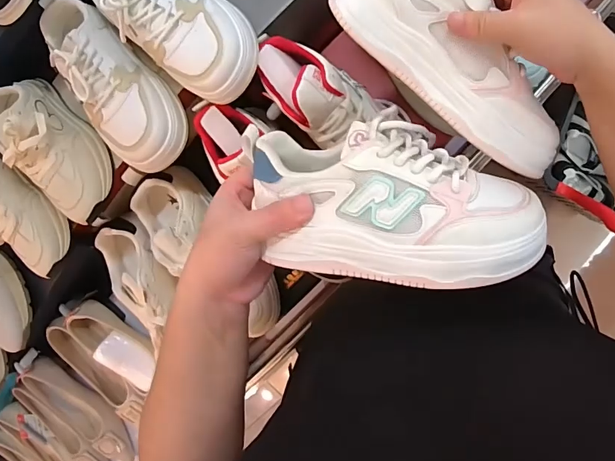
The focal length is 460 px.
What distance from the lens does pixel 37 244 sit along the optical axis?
0.488 meters

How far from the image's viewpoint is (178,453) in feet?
1.184

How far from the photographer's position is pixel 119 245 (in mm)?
602

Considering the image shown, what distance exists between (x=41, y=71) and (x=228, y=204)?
0.418 meters

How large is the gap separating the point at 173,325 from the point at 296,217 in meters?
0.140

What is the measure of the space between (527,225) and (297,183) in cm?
17.3

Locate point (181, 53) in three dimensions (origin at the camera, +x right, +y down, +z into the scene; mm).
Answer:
(-135, -176, 434)

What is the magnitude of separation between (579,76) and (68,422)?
86.2 centimetres

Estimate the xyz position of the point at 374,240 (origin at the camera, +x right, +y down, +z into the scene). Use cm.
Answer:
(4.7, 0.7, 32.2)

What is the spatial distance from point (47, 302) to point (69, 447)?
0.305 meters

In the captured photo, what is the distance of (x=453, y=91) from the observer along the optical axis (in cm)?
33.4

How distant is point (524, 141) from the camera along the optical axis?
0.337 metres

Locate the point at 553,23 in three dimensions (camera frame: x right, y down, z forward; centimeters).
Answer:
(16.6, -14.1, 25.7)

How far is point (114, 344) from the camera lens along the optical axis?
23.66 inches

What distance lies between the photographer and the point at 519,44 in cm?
28.7

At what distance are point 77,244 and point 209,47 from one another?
0.340m

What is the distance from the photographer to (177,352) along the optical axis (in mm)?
360

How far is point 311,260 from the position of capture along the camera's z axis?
1.124 ft
